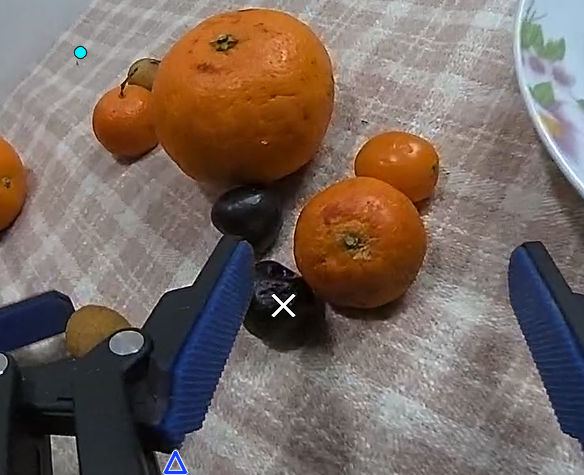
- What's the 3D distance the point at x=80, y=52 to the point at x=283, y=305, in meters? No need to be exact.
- 0.30 m
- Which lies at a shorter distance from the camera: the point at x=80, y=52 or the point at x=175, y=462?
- the point at x=175, y=462
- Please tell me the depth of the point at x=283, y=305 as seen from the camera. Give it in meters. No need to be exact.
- 0.15 m
